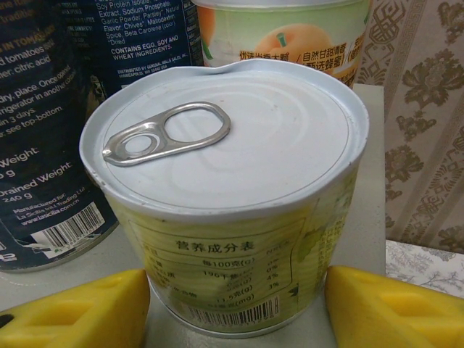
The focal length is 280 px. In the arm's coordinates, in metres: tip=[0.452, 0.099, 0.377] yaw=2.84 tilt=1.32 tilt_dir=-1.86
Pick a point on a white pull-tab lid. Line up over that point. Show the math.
White pull-tab lid: at (225, 145)
Where the gripper would land: (237, 281)
Offset right in the image ≈ 0.000 m
Offset up in the image ≈ 0.007 m
Image right, in the arm's axes = (cos(yaw), sin(yaw)) = (cos(2.84), sin(2.84)) = (-0.955, 0.297)
Image up, in the arm's axes = (-sin(yaw), cos(yaw)) = (-0.297, -0.955)
Move = offset right × image right + offset up × image up = 0.000 × (-0.955, 0.297) + 0.007 × (-0.297, -0.955) = (-0.002, -0.007) m
New position = tip + move = (0.452, 0.099) + (-0.002, -0.007) = (0.450, 0.092) m
Distance to move = √((-0.002)² + (-0.007)²) = 0.007 m
Lined up before the move (within 0.02 m)? 0.007 < 0.02, so yes
